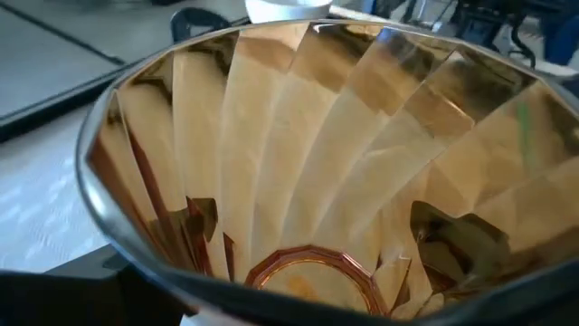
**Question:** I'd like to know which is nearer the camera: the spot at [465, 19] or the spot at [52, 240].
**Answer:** spot at [52, 240]

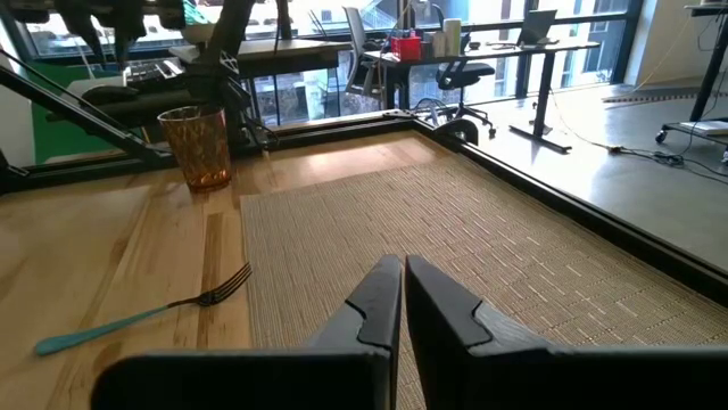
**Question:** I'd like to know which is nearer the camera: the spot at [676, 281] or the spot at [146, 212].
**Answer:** spot at [676, 281]

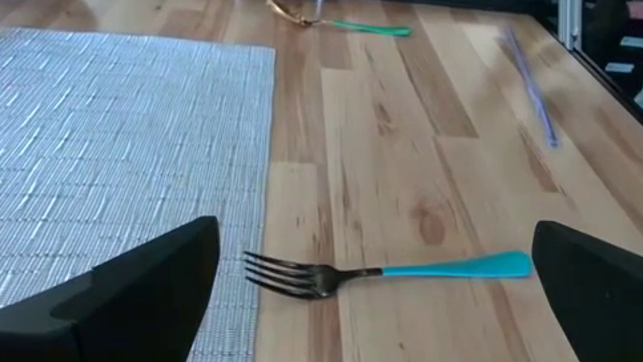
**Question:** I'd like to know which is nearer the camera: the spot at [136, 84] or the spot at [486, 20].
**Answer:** spot at [136, 84]

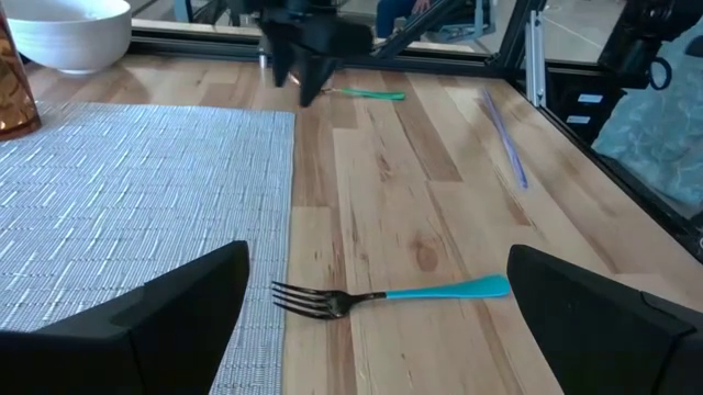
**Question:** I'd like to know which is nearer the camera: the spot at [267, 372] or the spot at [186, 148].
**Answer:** spot at [267, 372]

